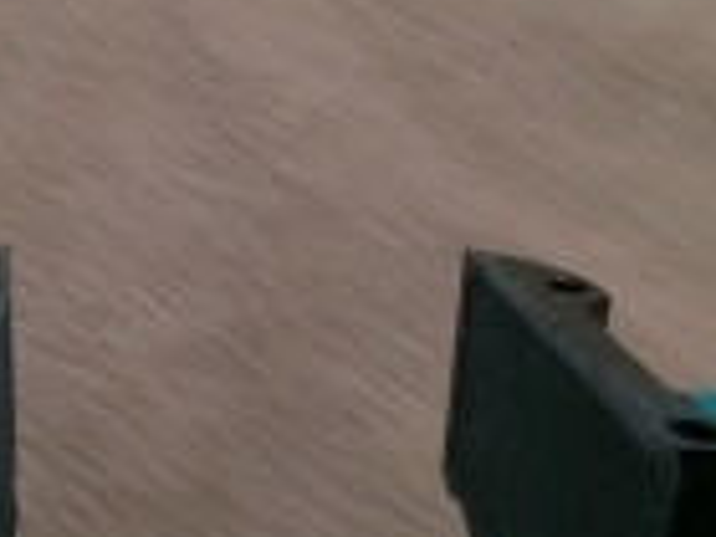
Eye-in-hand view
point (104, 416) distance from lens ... 6.6 inches.
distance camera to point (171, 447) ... 6.6 inches.
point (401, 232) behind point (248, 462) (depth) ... 1.1 inches.
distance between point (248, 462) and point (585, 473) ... 3.5 inches.
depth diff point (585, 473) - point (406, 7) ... -5.4 inches.
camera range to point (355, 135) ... 8.1 inches.
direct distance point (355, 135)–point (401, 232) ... 0.9 inches.
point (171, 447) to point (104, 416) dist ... 0.5 inches.
